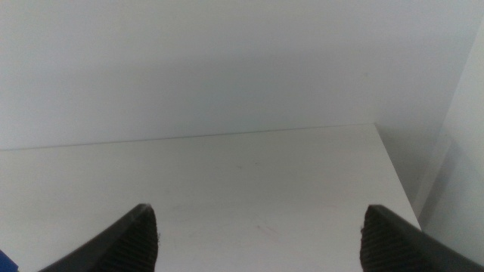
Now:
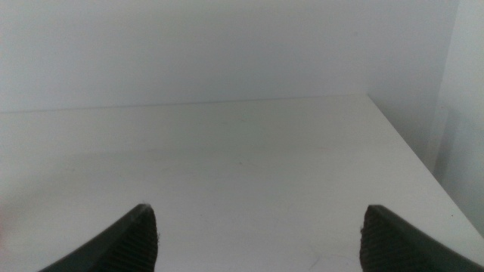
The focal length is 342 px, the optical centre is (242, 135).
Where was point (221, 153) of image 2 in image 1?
[238, 211]
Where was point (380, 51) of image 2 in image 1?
[389, 88]
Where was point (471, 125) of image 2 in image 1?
[470, 166]
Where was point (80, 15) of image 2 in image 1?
[92, 69]
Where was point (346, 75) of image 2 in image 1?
[354, 109]
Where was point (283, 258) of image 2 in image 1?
out of view
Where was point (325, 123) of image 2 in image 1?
[332, 168]
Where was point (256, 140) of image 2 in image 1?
[269, 193]
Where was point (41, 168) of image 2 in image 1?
[82, 232]
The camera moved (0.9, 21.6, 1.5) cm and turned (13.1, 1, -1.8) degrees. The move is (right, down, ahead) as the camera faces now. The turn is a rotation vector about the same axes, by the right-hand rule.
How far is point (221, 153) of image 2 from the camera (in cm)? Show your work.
Match in image 1: (238, 211)
Lens distortion: small
Without the rotation = (238, 211) rotated by (-13.1, -1, 1.8) degrees = (228, 299)
Disparity in y = 299 - 153 = 146 px
Pixels from centre = 299 - 135 = 164 px
Depth = (focal length · move down - pixels from centre · move ahead) / disparity = (342 · 21.6 - 164 · 1.5) / 146 = (7387.2 - 246) / 146 = 7141.2 / 146 = 48.9 cm
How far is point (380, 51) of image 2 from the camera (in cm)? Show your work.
Match in image 1: (389, 88)
Lens distortion: small
Without the rotation = (389, 88) rotated by (-13.1, -1, 1.8) degrees = (382, 171)
Disparity in y = 171 - 51 = 120 px
Pixels from centre = 171 - 135 = 36 px
Depth = (focal length · move down - pixels from centre · move ahead) / disparity = (342 · 21.6 - 36 · 1.5) / 120 = (7387.2 - 54) / 120 = 7333.2 / 120 = 61.1 cm
